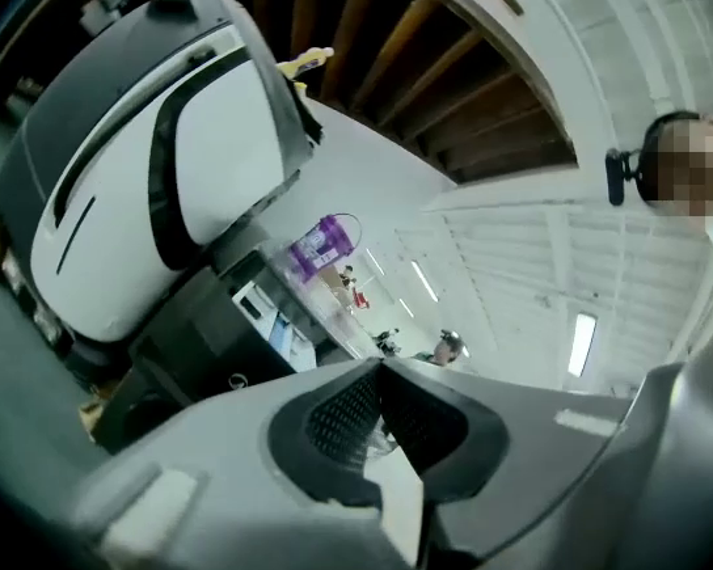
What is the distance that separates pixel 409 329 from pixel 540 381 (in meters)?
4.43

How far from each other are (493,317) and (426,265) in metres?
1.76

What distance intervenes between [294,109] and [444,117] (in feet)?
4.56

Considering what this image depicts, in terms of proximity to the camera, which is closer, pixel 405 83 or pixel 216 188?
pixel 216 188

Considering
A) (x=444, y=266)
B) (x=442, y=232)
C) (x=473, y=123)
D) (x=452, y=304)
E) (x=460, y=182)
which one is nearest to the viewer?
(x=473, y=123)

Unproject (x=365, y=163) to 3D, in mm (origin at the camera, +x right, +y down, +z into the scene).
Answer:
(60, -1078, 1555)

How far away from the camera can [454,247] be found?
282.5cm

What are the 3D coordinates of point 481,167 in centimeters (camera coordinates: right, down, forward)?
(117.4, -110.1, 145.1)

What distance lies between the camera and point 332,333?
13.25 inches

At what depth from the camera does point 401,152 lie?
1.58m

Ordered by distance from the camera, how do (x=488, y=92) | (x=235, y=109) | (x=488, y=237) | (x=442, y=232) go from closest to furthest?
1. (x=235, y=109)
2. (x=488, y=92)
3. (x=488, y=237)
4. (x=442, y=232)

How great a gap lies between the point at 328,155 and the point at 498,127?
1.36 m

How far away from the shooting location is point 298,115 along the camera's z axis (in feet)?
1.26

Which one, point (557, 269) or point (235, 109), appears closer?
point (235, 109)

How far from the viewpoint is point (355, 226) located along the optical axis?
176.5cm

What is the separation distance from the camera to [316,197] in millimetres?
1583

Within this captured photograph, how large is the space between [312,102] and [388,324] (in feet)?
21.28

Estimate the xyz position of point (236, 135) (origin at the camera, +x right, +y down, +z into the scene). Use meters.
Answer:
(-0.257, -0.299, 0.313)

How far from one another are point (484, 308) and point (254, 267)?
3856mm

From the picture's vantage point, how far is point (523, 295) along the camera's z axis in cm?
212.1

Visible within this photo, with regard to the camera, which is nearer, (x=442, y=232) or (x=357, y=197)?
(x=357, y=197)

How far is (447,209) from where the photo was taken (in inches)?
81.28

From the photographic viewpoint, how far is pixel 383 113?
3.986 feet
